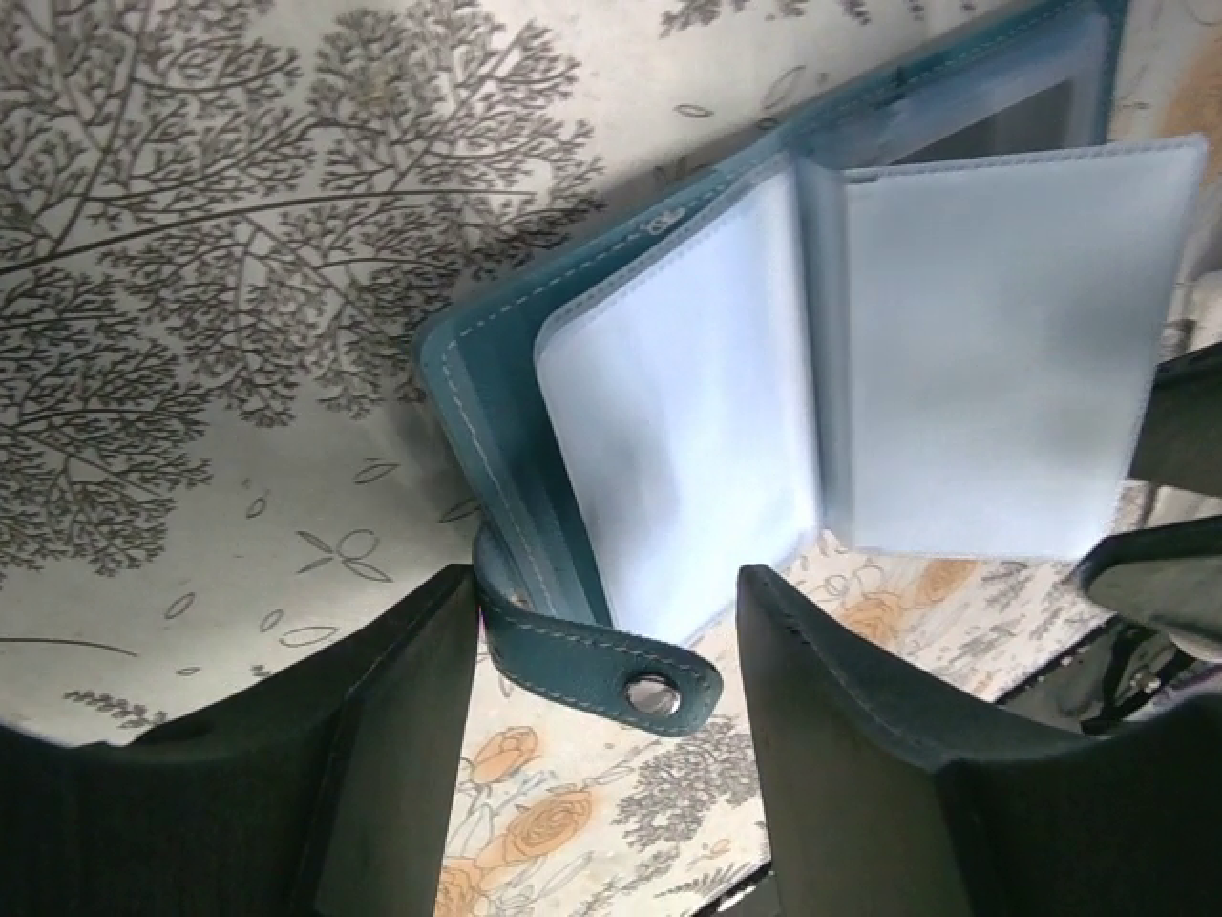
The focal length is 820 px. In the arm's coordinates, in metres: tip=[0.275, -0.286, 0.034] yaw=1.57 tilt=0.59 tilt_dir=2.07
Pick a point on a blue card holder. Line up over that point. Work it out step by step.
Blue card holder: pixel (705, 400)
Where the gripper would land: (610, 570)
Gap right in the image ~ 0.025 m
Gap up in the image ~ 0.024 m
Image right, in the arm's axes = (cos(yaw), sin(yaw)) = (cos(1.57), sin(1.57)) = (0.001, 1.000)
Image up, in the arm's axes = (-sin(yaw), cos(yaw)) = (-1.000, 0.001)
Move = gap right * image right + gap up * image up = 0.025 * (0.001, 1.000) + 0.024 * (-1.000, 0.001) = (-0.024, 0.025) m
New position = tip + move = (0.275, -0.286) + (-0.024, 0.025) = (0.251, -0.261) m
Length of the move = sqrt((-0.024)**2 + 0.025**2) = 0.035 m
Already lined up (within 0.02 m)? 0.035 >= 0.02, so no
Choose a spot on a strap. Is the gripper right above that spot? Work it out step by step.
Strap: pixel (598, 669)
Where the gripper would land: (610, 570)
Gap right in the image ~ -0.012 m
Gap up in the image ~ -0.003 m
Image right, in the arm's axes = (cos(yaw), sin(yaw)) = (cos(1.57), sin(1.57)) = (0.001, 1.000)
Image up, in the arm's axes = (-sin(yaw), cos(yaw)) = (-1.000, 0.001)
Move = gap right * image right + gap up * image up = -0.012 * (0.001, 1.000) + (-0.003) * (-1.000, 0.001) = (0.003, -0.012) m
New position = tip + move = (0.275, -0.286) + (0.003, -0.012) = (0.278, -0.298) m
Length of the move = sqrt(0.003**2 + (-0.012)**2) = 0.012 m
Lined up (within 0.02 m)? 0.012 < 0.02, so yes
